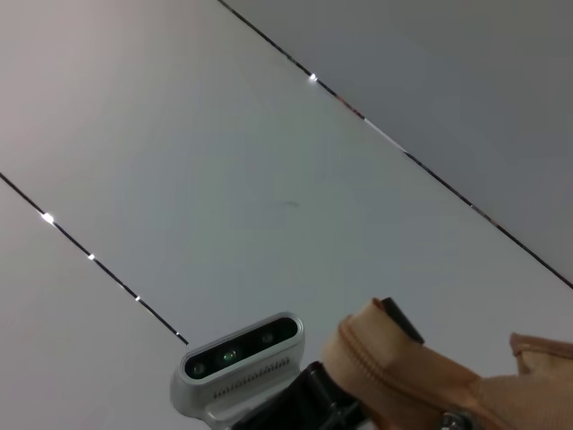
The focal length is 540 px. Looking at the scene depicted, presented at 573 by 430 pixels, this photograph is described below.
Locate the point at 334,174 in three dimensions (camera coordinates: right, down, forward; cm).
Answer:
(6.2, -6.2, 80.1)

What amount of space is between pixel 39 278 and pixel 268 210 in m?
0.327

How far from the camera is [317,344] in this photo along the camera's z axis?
2.463 ft

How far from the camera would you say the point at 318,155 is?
0.806 meters

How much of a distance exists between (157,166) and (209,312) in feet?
0.739

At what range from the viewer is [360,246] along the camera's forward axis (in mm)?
781

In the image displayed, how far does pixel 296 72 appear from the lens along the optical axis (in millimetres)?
830

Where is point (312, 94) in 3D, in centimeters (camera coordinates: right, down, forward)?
(3.0, -18.5, 82.5)

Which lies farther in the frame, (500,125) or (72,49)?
(72,49)

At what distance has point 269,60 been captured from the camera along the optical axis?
32.78 inches

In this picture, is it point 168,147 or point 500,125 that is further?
point 168,147

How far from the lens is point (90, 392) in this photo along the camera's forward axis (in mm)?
723

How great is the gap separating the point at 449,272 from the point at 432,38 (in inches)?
13.17

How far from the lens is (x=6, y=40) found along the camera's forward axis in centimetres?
81.5

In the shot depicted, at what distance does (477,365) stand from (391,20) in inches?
18.71

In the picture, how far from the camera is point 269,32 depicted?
32.18 inches

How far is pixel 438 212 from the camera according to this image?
2.615 ft

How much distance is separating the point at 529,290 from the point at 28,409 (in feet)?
2.304

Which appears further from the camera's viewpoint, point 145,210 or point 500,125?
point 145,210

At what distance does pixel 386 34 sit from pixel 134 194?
0.408 m

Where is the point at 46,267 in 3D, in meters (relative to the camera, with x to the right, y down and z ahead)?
(-0.340, 0.071, 0.754)
